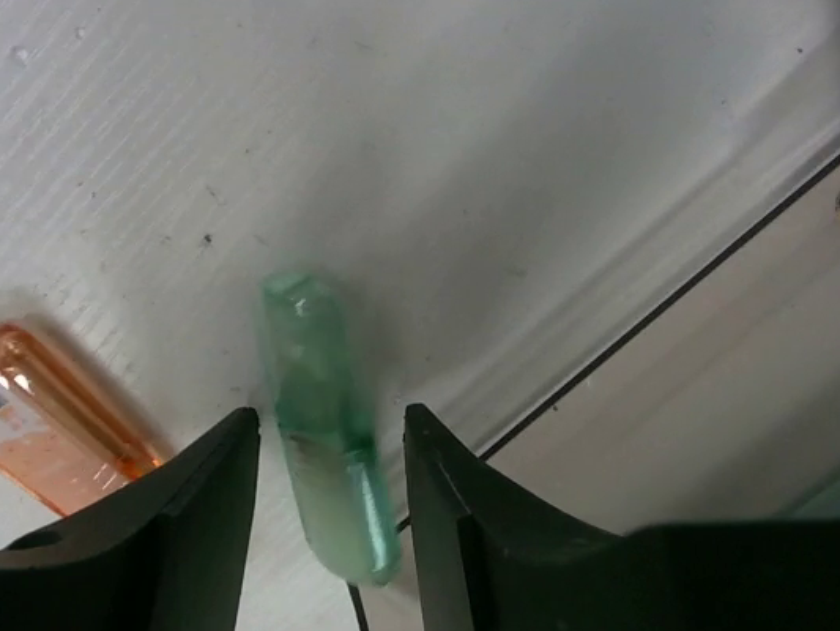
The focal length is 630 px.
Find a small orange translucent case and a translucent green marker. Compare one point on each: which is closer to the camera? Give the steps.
Small orange translucent case: pixel (8, 392), depth ≈ 12.1 cm
Translucent green marker: pixel (323, 407), depth ≈ 14.5 cm
Depths: 12.1 < 14.5
Answer: small orange translucent case
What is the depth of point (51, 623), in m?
0.050
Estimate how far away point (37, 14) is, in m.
0.105
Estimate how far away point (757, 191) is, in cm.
15.2
